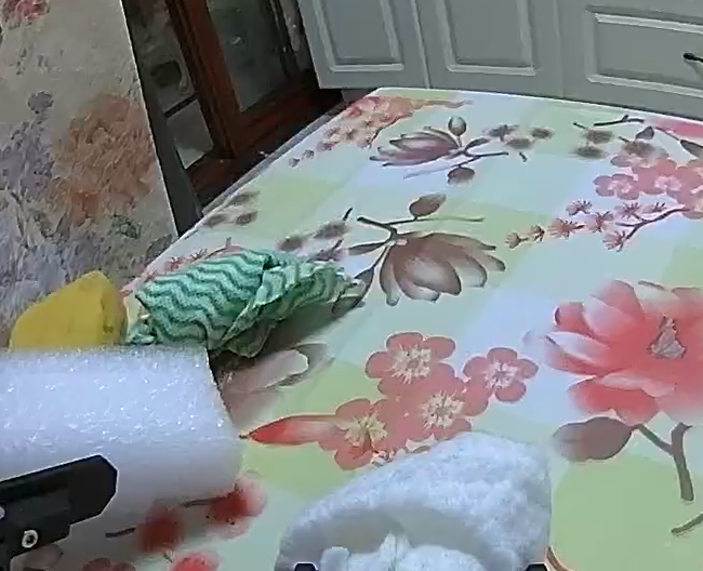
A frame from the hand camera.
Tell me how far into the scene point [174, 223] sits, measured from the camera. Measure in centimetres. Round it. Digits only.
68
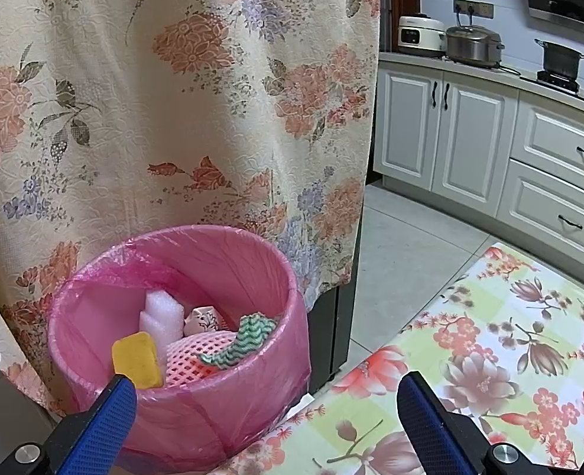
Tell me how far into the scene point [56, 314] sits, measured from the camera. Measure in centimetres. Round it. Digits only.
28
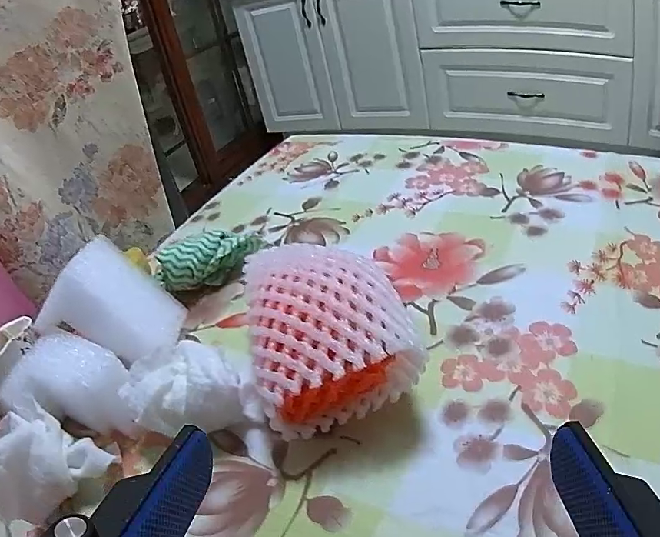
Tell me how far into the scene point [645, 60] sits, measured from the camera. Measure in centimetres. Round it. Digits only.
115
